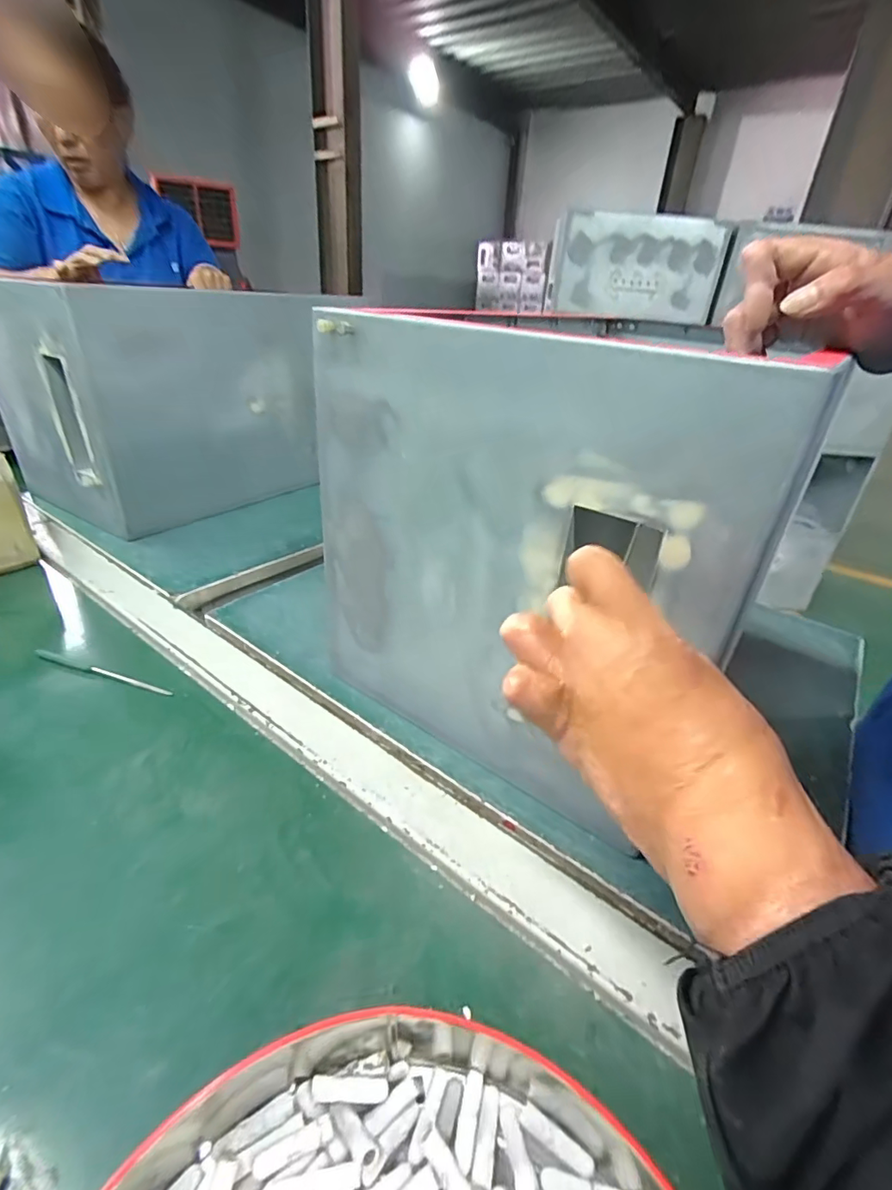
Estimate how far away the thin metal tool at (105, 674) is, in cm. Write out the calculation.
Opposite edges: (36, 653), (172, 696)
Actual size across the view ≈ 13.5 cm
Apparent size = √((172 − 36)² + (696 − 653)²) = 143 px
Focal length ≈ 520 px
Depth = focal length × actual size / apparent size = 520 × 13.5 / 143 = 49.1 cm
